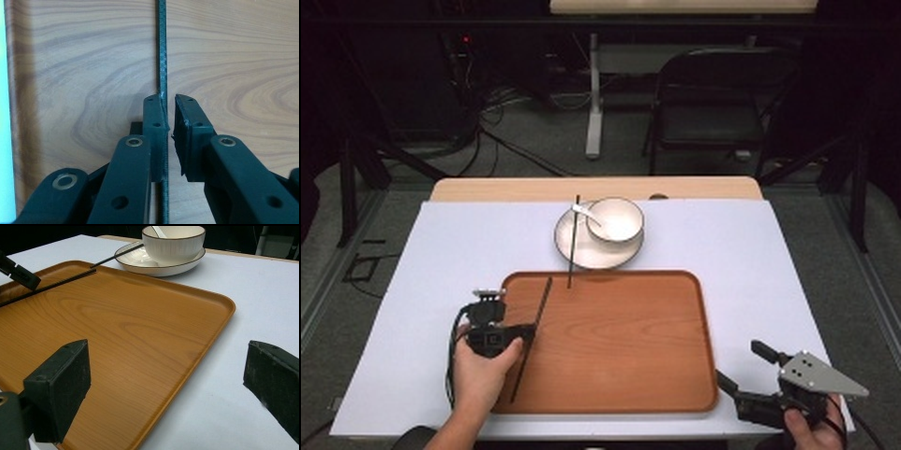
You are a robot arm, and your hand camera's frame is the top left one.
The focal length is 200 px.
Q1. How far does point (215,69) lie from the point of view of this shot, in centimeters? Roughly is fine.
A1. Around 14 centimeters.

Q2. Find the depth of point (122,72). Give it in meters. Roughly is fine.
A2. 0.12 meters or so.

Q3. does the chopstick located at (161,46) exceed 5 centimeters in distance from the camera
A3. Yep.

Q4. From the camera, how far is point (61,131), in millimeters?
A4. Its depth is about 99 millimeters.

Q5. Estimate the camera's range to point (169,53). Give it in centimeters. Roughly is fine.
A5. The camera is 13 centimeters from point (169,53).

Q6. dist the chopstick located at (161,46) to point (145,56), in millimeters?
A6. That's roughly 14 millimeters.

